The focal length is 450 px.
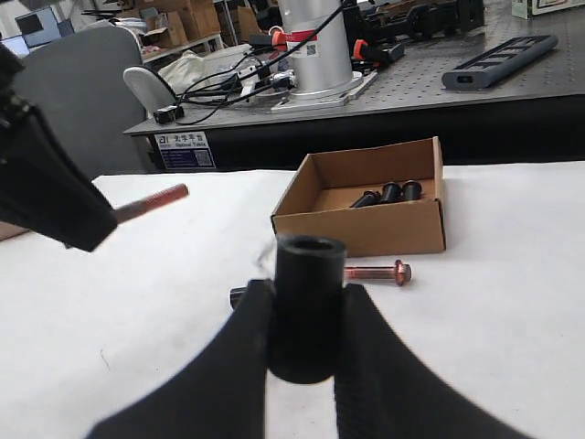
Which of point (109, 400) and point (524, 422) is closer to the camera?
point (524, 422)

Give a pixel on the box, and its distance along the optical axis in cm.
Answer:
(366, 234), 37.7 cm

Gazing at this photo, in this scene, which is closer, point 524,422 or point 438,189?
point 524,422

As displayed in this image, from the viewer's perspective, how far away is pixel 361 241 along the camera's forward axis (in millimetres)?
382

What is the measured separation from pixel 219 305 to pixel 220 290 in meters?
0.02

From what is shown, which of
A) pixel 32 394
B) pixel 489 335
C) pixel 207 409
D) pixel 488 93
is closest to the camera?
pixel 207 409

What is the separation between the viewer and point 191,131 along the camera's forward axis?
0.74m

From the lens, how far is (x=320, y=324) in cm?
10.9

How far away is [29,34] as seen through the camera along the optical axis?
10.161ft

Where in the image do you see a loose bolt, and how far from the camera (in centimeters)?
[377, 271], 35.3 centimeters

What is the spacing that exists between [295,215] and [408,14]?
0.68 m

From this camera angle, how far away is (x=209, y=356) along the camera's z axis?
0.08m

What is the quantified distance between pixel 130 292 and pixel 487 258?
0.32 m

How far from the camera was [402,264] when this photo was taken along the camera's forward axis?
1.126 feet

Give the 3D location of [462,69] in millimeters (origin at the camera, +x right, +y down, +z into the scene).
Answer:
(207, -167, 571)

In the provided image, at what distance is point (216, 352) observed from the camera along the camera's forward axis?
0.268 feet

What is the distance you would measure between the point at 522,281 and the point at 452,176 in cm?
18.7

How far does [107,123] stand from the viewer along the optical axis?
3.763ft

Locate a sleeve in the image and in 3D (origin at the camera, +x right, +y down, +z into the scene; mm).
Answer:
[308,260], at (2, 14, 107)

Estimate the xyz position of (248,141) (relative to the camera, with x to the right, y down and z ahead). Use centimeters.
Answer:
(-8.2, -9.3, 69.4)
